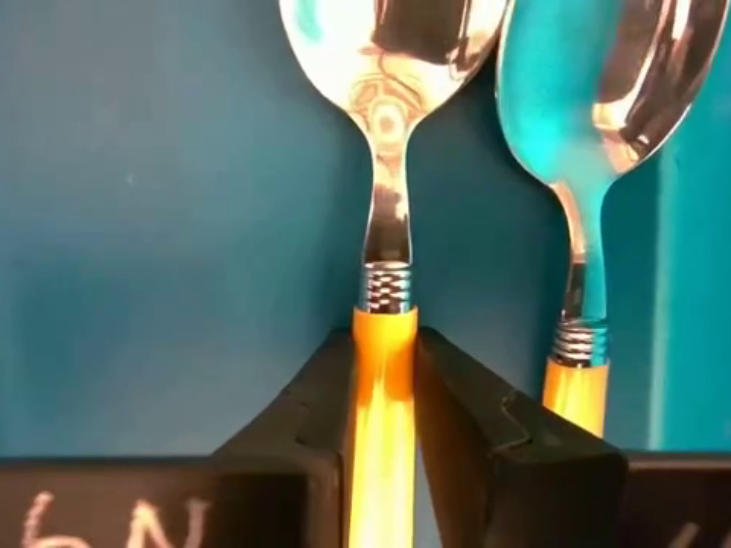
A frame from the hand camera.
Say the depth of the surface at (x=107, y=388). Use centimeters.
10.8 cm
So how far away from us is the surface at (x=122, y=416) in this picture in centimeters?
11.0 cm
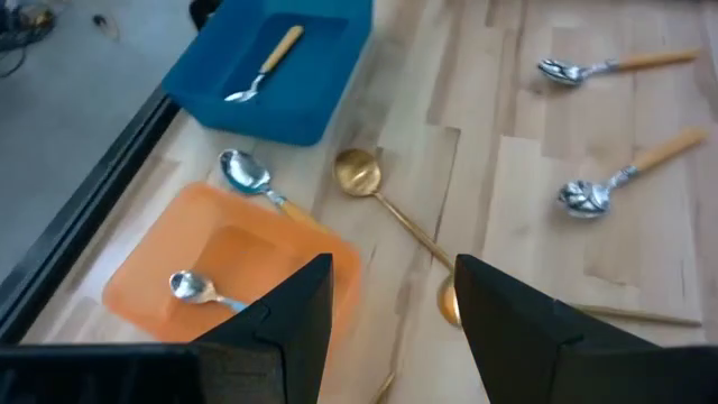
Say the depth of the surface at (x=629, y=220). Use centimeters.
33.9 cm
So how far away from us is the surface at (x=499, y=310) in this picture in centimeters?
7.9 cm
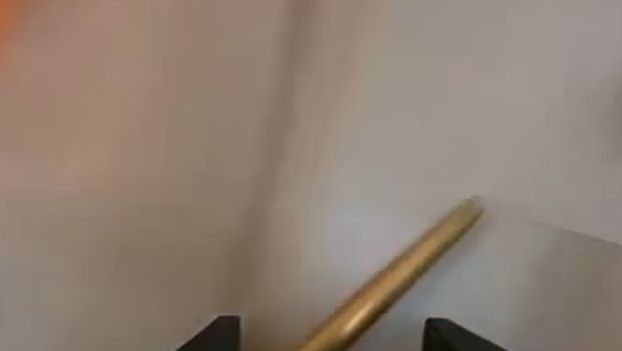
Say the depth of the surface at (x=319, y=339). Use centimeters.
10.8 cm
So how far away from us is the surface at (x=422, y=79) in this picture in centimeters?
12.2 cm
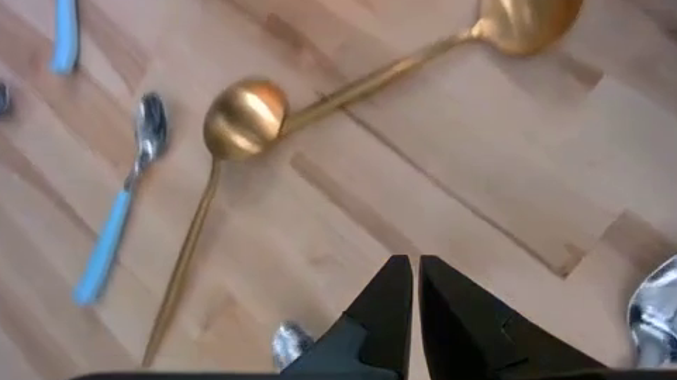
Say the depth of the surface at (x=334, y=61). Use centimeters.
26.0 cm
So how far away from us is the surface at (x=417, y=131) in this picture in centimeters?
23.8 cm
